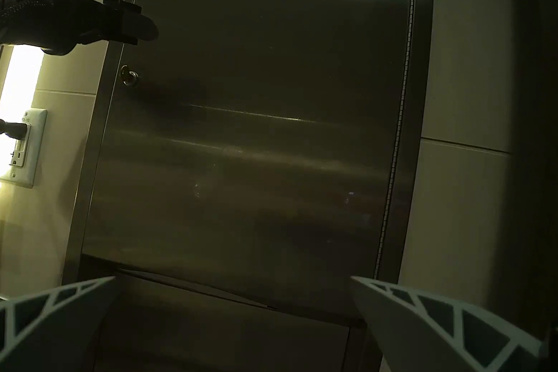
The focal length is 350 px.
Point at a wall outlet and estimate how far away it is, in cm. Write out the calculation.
Position in the image: (22, 165)
Edge pixels: (15, 183), (35, 108)
Size in the image = sqrt((35 - 15)**2 + (183 - 108)**2) = 78 px
Real size ~ 11.9 cm
Distance = focal length * real size / size in the image = 350 * 11.9 / 78 = 53.4 cm
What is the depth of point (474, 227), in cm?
38.8
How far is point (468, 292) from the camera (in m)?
0.386
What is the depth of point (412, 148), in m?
0.400
